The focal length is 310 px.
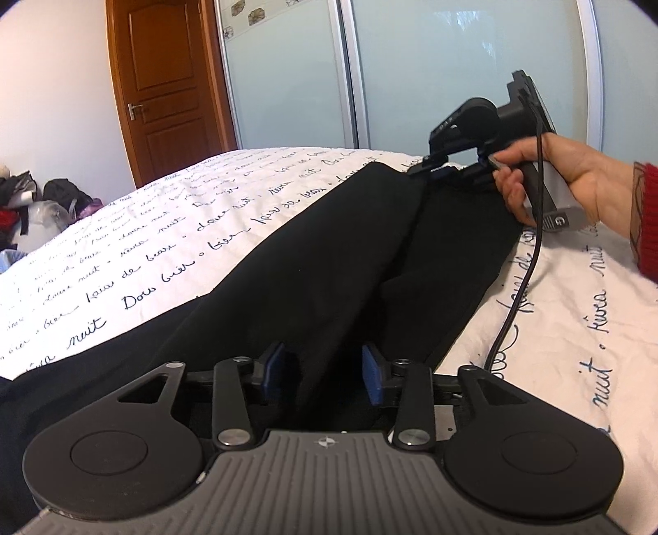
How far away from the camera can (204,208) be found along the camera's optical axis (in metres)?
0.388

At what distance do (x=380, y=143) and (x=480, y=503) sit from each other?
0.908m

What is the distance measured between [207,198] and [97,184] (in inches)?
82.85

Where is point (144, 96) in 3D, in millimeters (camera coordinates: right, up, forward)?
(-1397, 1394, 1756)

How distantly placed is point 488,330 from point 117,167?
8.310 feet

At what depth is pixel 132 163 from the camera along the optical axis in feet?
6.271

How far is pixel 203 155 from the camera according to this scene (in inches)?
89.96

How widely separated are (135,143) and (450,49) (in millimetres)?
2220

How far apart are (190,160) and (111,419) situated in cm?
259.8

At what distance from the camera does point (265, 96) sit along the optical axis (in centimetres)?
107.6

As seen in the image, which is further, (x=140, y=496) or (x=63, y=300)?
(x=63, y=300)

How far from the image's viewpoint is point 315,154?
1.765ft

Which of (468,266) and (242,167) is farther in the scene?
(242,167)

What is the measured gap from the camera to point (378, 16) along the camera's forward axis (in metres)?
0.626

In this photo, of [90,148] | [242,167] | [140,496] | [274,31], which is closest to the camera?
[140,496]

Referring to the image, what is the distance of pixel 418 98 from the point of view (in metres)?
0.671

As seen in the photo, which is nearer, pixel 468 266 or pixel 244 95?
pixel 468 266

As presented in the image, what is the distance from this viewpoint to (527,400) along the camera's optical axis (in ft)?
0.221

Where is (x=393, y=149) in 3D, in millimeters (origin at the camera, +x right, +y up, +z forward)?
(192, 362, 807)

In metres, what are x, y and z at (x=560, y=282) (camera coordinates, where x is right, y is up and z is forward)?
(0.168, -0.004, 0.172)

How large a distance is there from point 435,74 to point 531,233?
0.617 meters

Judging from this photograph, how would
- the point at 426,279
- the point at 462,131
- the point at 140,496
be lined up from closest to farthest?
the point at 140,496
the point at 426,279
the point at 462,131

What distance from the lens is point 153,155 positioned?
1.984 metres
